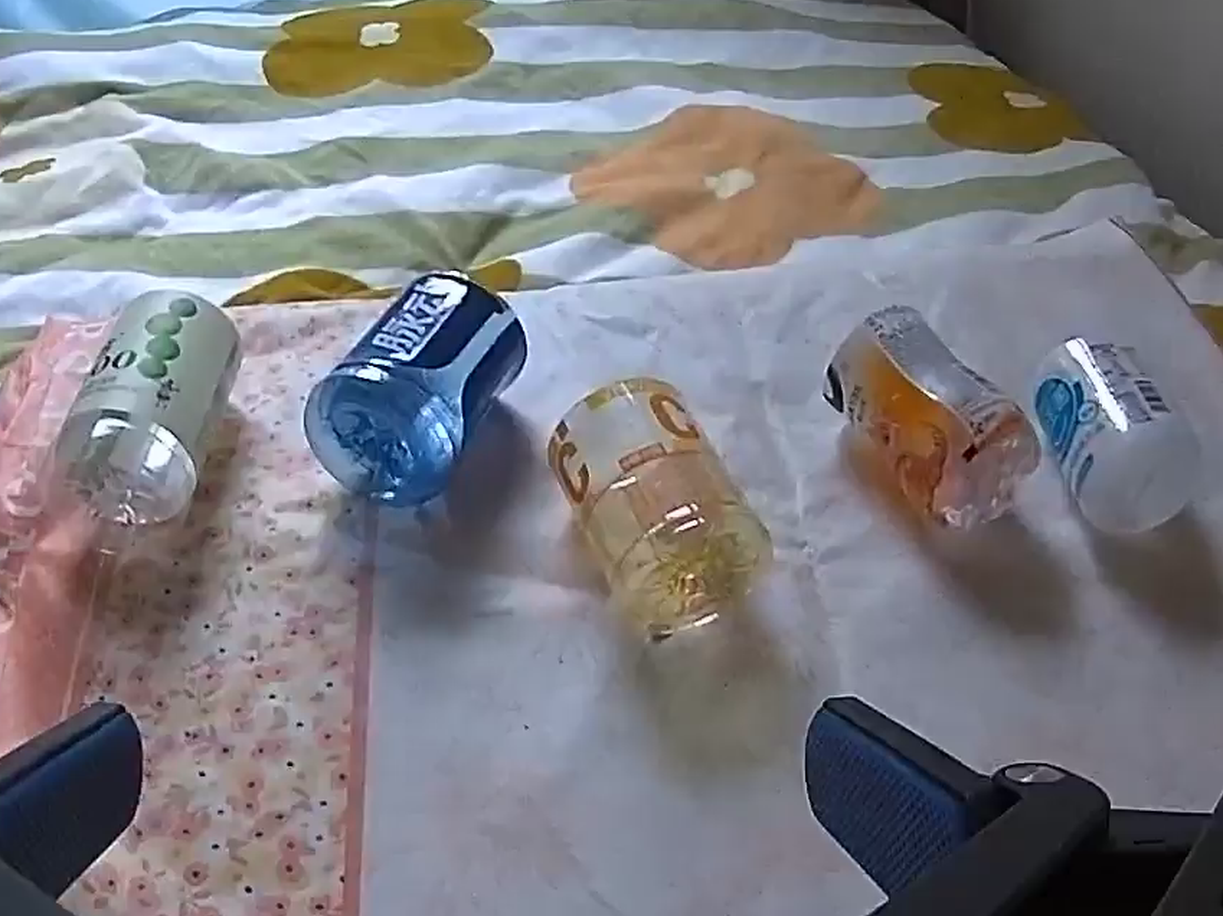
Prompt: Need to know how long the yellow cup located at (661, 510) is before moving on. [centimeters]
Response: 9.7 cm

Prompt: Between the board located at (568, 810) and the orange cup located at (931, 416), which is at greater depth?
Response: the orange cup

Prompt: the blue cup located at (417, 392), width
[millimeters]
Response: 58 mm

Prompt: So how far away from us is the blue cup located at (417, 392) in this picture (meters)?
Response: 0.404 m

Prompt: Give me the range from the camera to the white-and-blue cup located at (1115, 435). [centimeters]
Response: 37.6 cm

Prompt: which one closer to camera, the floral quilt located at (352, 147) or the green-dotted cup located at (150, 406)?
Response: the green-dotted cup

